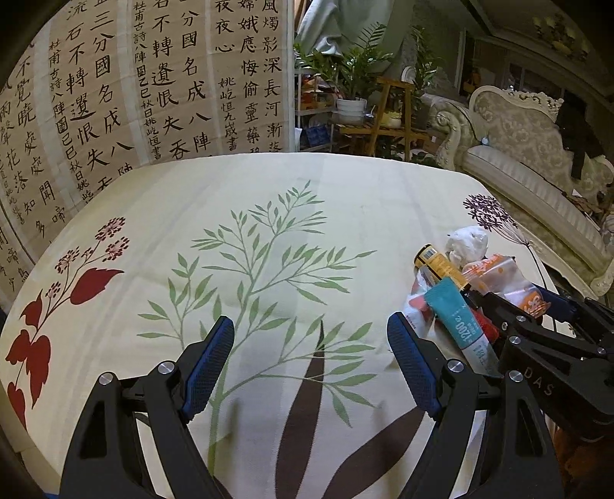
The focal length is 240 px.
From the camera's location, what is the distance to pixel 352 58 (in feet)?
2.655

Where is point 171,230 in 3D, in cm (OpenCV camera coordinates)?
(-15.7, -3.1, 23.3)

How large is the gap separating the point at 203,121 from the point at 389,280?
0.839 metres

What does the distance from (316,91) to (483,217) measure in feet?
4.643

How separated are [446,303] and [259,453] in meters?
0.152

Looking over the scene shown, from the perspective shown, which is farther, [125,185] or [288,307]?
[125,185]

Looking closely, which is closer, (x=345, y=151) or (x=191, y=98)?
(x=191, y=98)

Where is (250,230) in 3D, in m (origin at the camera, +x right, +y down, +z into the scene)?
(-0.060, -0.028, 0.233)

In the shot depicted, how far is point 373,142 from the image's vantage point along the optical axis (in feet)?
3.456

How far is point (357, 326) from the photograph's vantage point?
159mm

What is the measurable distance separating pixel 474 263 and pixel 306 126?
131.3 centimetres

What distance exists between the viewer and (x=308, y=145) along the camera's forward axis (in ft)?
4.244

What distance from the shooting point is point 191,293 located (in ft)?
0.572

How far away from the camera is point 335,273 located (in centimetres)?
19.4

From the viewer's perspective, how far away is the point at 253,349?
0.475 ft

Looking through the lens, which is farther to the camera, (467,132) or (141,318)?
(467,132)

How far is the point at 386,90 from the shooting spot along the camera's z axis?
33.87 inches

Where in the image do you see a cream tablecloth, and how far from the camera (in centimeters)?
(345, 200), 27.5 centimeters
